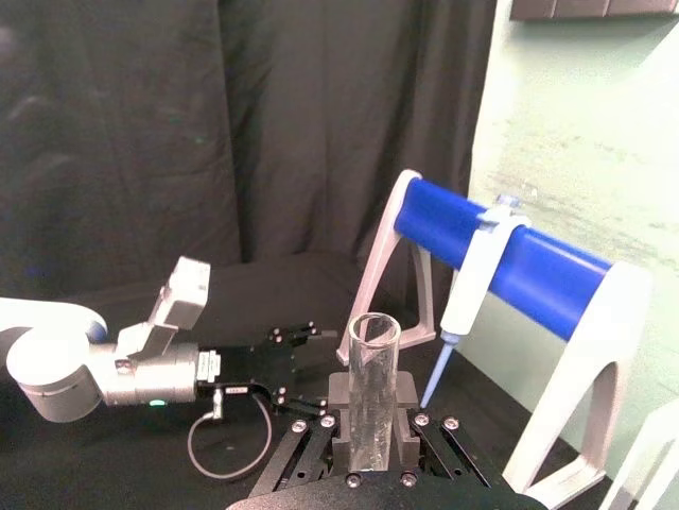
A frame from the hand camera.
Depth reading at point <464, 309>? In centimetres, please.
39.8 cm.
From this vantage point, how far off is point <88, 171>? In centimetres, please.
66.1 cm.
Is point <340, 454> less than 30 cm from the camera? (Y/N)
Y.
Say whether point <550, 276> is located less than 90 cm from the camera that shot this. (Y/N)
Y.
